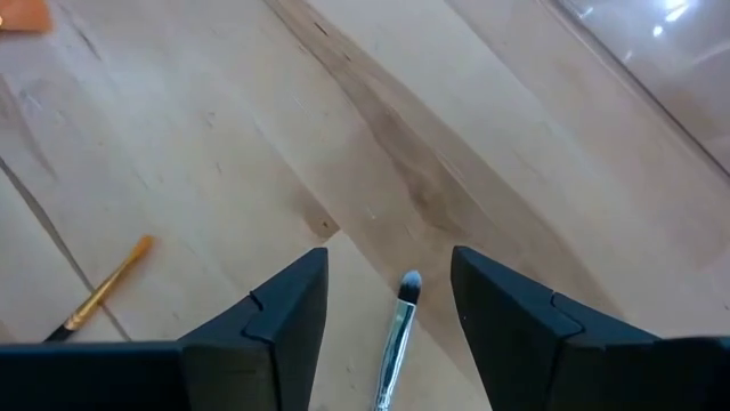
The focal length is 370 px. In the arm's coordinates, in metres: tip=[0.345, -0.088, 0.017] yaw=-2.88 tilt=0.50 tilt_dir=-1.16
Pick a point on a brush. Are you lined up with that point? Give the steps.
Brush: pixel (408, 291)
Where the gripper would land: (398, 262)
Offset right in the image ≈ 0.003 m
Offset up in the image ≈ -0.010 m
Image right, in the arm's axes = (cos(yaw), sin(yaw)) = (cos(-2.88), sin(-2.88)) = (-0.966, -0.259)
Image up, in the arm's axes = (-sin(yaw), cos(yaw)) = (0.259, -0.966)
Move = offset right × image right + offset up × image up = 0.003 × (-0.966, -0.259) + (-0.010) × (0.259, -0.966) = (-0.005, 0.009) m
Target = tip + move = (0.345, -0.088) + (-0.005, 0.009) = (0.340, -0.079) m
Length of the move = √((-0.005)² + 0.009²) = 0.010 m
Lined up (within 0.02 m)? 0.010 < 0.02, so yes
